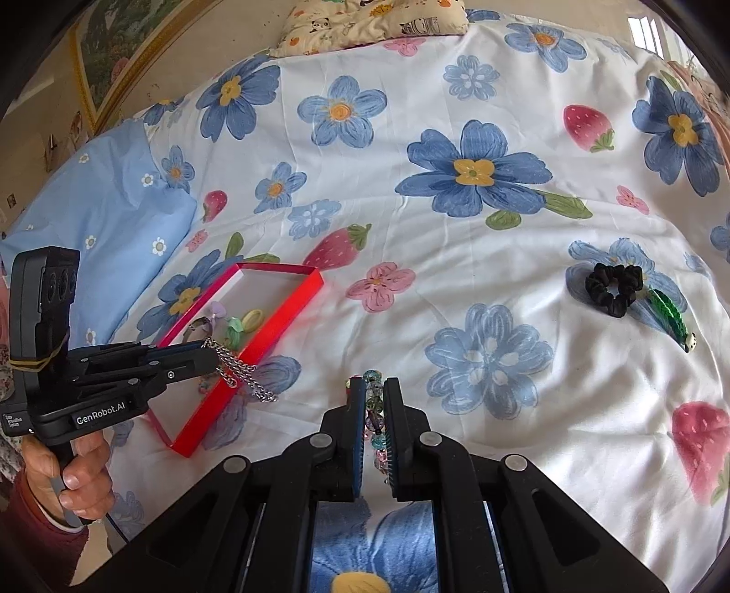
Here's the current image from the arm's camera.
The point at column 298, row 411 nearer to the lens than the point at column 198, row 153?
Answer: yep
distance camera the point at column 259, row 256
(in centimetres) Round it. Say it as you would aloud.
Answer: fifty centimetres
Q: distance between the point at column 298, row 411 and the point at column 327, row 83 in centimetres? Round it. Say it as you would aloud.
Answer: sixty centimetres
